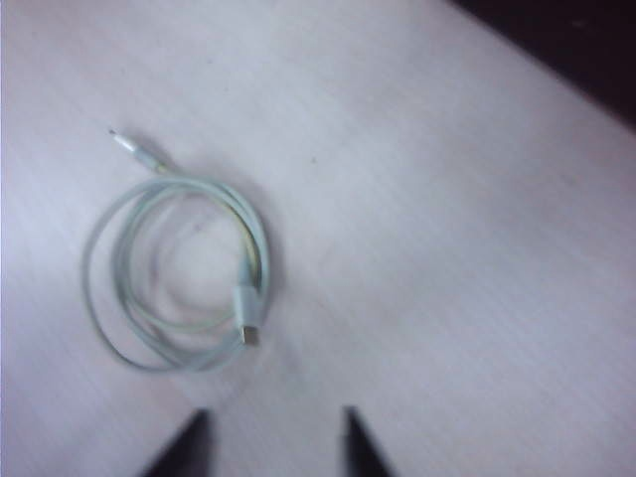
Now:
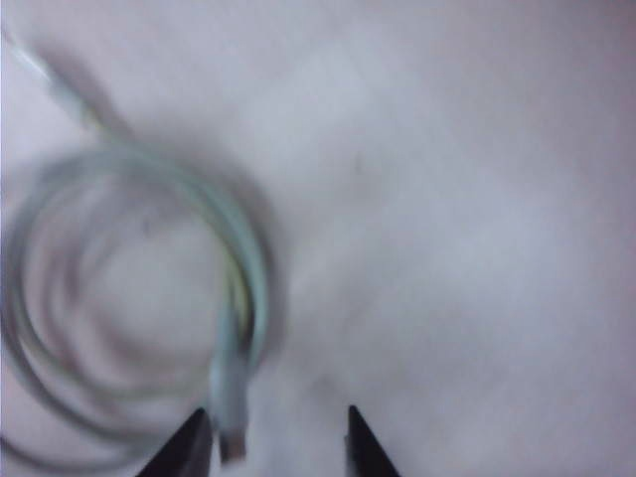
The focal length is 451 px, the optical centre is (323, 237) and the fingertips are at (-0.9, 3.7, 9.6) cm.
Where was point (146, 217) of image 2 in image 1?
[196, 221]
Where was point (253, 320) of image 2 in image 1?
[261, 266]
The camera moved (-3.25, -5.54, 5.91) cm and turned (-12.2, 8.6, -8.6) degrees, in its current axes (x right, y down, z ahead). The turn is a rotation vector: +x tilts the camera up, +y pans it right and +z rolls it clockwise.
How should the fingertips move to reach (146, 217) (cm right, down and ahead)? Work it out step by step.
Same point in image 1: (196, 221)
Lens distortion: small
Without the rotation = (196, 221) rotated by (12.2, -8.6, 8.6) degrees = (125, 93)
Parallax in y = 93 - 217 = -124 px
Pixels from centre = 93 - 237 = -144 px
Depth = (focal length × move down - pixels from centre × move ahead) / parallax = (451 × (-5.54) - (-144) × 5.91) / (-124) = (-2498.54 - (-851.04)) / (-124) = -1647.5 / (-124) = 13.3 cm
Right of the camera = (x - centre x) × depth / focal length = (146 - 323) × 13.3 / 451 = -5.2 cm
Down from the camera = (y - centre y) × depth / focal length = (217 - 237) × 13.3 / 451 = -0.6 cm
Offset = (right, down, depth) - fingertips = (-5.2, -0.6, 13.3) - (-0.9, 3.7, 9.6) = (-4.3, -4.3, 3.7) cm
If I closed now, would that point be between the fingertips? no
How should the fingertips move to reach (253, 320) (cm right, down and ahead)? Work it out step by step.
Same point in image 1: (261, 266)
Lens distortion: small
Without the rotation = (261, 266) rotated by (12.2, -8.6, 8.6) degrees = (192, 154)
Parallax in y = 154 - 320 = -166 px
Pixels from centre = 154 - 237 = -83 px
Depth = (focal length × move down - pixels from centre × move ahead) / parallax = (451 × (-5.54) - (-83) × 5.91) / (-166) = (-2498.54 - (-490.53)) / (-166) = -2008.01 / (-166) = 12.1 cm
Right of the camera = (x - centre x) × depth / focal length = (253 - 323) × 12.1 / 451 = -1.9 cm
Down from the camera = (y - centre y) × depth / focal length = (320 - 237) × 12.1 / 451 = 2.2 cm
Offset = (right, down, depth) - fingertips = (-1.9, 2.2, 12.1) - (-0.9, 3.7, 9.6) = (-1.0, -1.5, 2.5) cm
If I closed now, would that point be between the fingertips? no
